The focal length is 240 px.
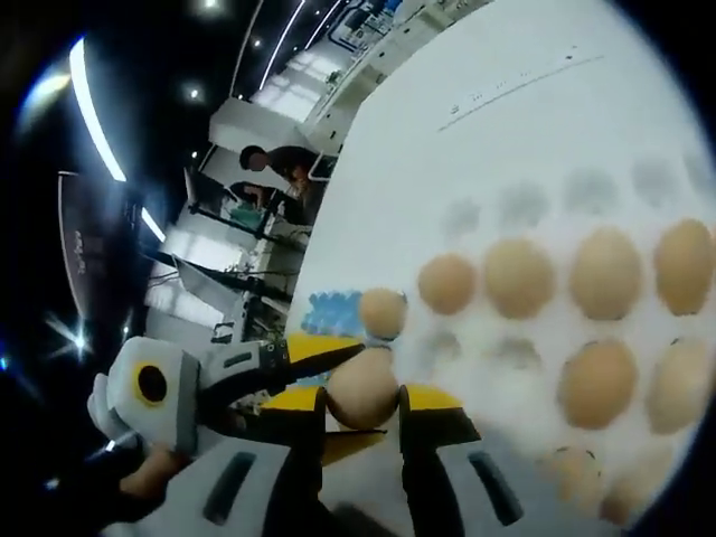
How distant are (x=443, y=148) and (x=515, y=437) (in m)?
0.314

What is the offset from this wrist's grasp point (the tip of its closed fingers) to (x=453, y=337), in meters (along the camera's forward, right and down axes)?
(0.015, 0.048, -0.016)

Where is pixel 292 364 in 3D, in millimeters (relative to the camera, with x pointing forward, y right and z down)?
(134, -43, 54)

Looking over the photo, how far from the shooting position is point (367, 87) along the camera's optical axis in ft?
8.532

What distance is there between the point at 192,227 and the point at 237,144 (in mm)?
1763

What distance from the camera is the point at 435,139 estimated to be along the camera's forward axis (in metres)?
0.285

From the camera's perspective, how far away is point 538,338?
94 mm

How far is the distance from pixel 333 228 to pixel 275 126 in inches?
167.32

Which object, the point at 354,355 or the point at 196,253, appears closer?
the point at 354,355

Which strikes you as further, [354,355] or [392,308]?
[392,308]

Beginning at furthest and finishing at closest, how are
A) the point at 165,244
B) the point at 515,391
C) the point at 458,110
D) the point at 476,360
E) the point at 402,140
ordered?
the point at 165,244 > the point at 402,140 > the point at 458,110 > the point at 476,360 > the point at 515,391

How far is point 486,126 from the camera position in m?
0.205

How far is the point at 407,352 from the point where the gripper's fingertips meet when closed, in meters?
0.049

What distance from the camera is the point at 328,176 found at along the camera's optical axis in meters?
1.750

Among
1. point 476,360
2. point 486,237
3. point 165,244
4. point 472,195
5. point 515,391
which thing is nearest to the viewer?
point 515,391

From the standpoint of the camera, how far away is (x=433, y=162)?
27.5 cm

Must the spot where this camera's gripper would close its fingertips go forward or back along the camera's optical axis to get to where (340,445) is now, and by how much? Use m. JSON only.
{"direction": "back", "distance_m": 0.027}

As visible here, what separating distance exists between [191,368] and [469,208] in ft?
0.791

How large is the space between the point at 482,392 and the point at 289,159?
79.89 inches

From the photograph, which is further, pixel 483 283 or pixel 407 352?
pixel 407 352

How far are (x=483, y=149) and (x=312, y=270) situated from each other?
1.421ft

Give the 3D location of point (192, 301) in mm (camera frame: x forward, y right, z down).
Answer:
(3323, -2955, 436)

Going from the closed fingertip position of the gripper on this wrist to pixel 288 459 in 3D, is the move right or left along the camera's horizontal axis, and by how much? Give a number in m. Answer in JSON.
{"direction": "left", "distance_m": 0.032}

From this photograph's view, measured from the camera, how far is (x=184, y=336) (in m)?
3.181

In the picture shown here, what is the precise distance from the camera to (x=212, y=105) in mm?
2809

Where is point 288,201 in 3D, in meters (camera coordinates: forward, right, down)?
(2.048, -0.695, -0.697)

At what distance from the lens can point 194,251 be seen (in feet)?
11.368
